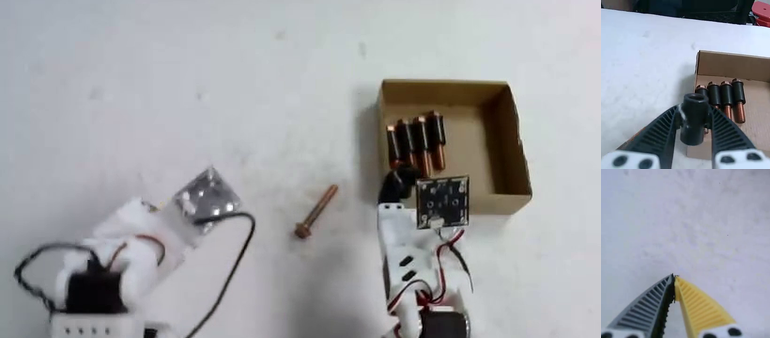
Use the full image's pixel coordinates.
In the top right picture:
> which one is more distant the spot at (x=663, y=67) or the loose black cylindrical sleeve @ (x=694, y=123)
spot at (x=663, y=67)
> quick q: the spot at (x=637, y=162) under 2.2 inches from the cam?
No
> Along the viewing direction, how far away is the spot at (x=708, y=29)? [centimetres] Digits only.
38.5
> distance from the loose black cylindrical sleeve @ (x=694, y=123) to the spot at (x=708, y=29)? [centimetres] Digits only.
31.5
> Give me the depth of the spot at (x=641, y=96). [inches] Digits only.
9.7
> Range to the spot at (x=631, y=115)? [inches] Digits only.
8.9
